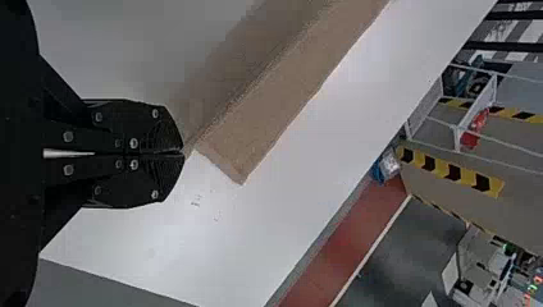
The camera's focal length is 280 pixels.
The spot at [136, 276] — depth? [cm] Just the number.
38
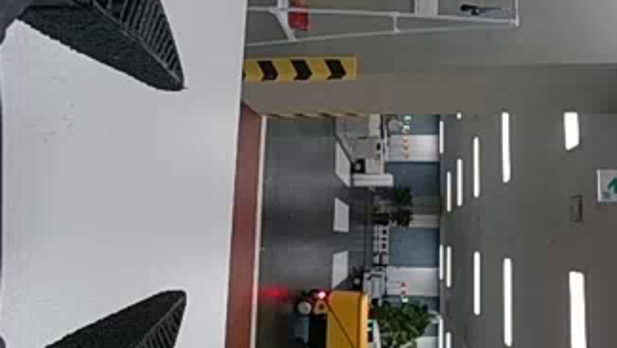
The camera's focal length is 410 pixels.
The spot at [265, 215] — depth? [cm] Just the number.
347
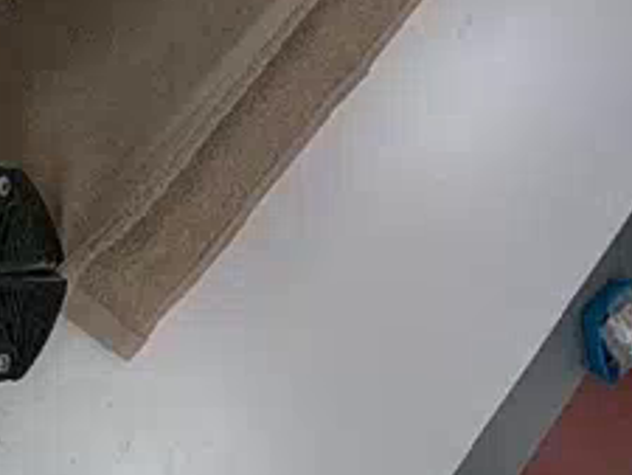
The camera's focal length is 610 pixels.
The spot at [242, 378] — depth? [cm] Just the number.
35
